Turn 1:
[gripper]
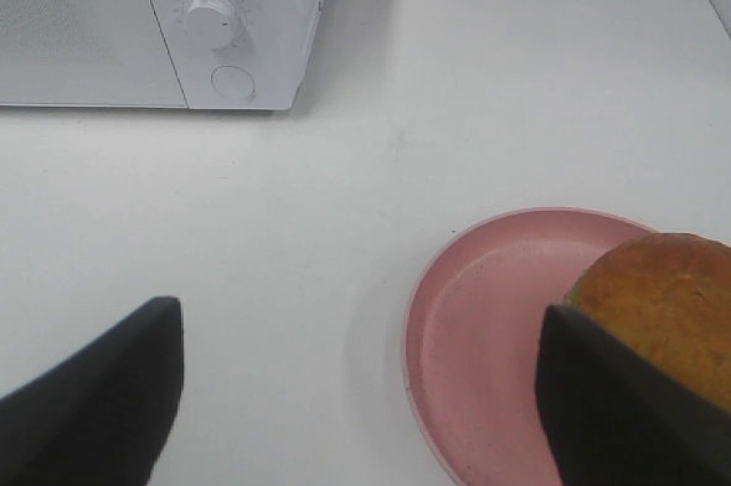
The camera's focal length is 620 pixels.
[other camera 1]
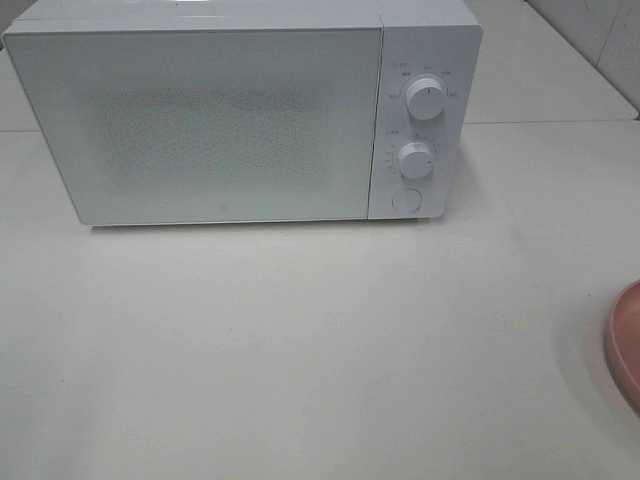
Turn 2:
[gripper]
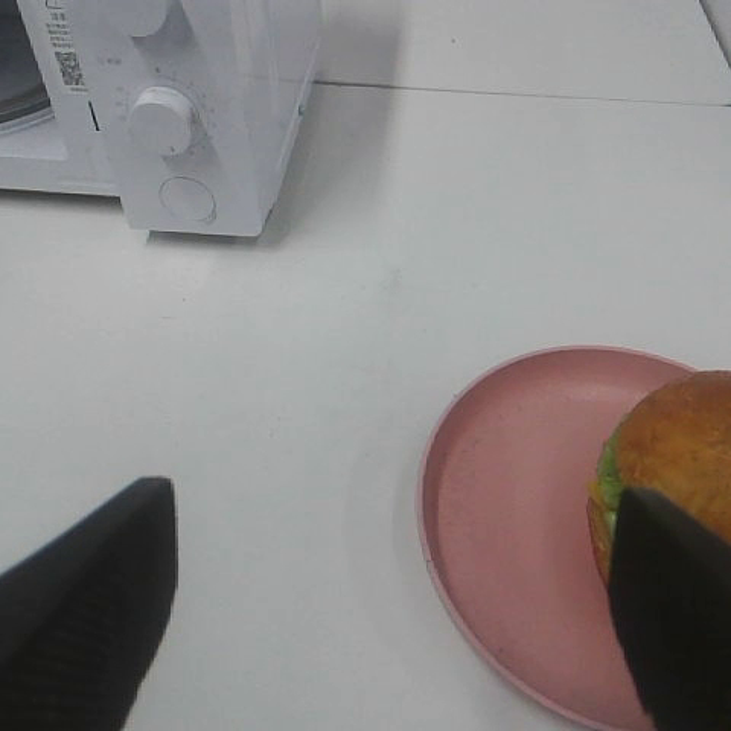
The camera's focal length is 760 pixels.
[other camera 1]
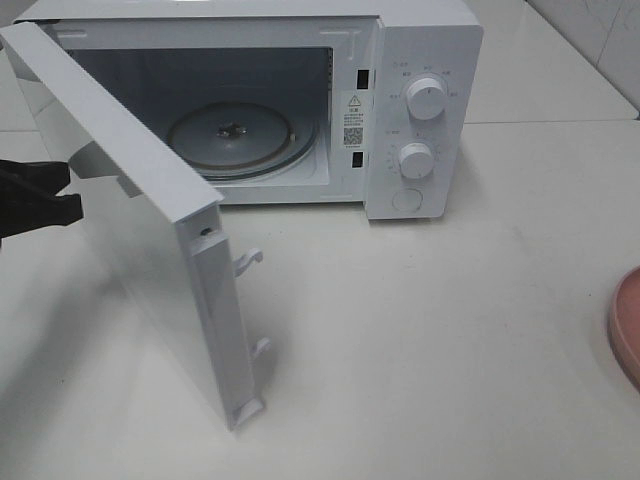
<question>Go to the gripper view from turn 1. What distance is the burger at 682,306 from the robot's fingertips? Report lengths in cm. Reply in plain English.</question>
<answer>Around 21.1 cm to the burger at 682,306.</answer>
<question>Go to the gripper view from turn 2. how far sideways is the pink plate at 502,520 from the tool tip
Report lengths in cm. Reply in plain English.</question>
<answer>About 5.5 cm to the right.</answer>
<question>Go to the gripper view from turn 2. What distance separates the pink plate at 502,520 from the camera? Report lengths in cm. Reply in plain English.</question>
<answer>Roughly 39.4 cm from the viewpoint.</answer>
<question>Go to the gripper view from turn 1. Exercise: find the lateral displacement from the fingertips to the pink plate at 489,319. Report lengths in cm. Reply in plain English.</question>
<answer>8.1 cm to the right to line up with the pink plate at 489,319.</answer>
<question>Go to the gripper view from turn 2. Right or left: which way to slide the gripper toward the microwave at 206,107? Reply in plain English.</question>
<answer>Left.</answer>
